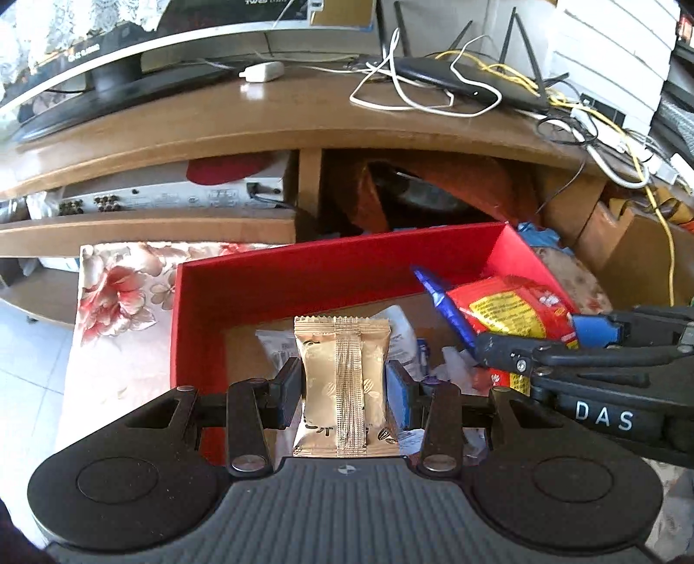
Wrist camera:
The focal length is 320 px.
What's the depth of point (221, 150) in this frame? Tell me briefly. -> The estimated depth of point (221, 150) from the camera is 23.2 centimeters.
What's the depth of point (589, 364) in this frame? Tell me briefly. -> The estimated depth of point (589, 364) from the camera is 8.6 centimeters.
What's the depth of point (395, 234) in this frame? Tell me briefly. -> The estimated depth of point (395, 234) from the camera is 24.6 centimeters.
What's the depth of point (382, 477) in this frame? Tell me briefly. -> The estimated depth of point (382, 477) from the camera is 5.7 centimeters.
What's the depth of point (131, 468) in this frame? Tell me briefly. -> The estimated depth of point (131, 468) from the camera is 4.9 centimeters.
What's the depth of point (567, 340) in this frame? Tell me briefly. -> The estimated depth of point (567, 340) from the camera is 14.4 centimeters.
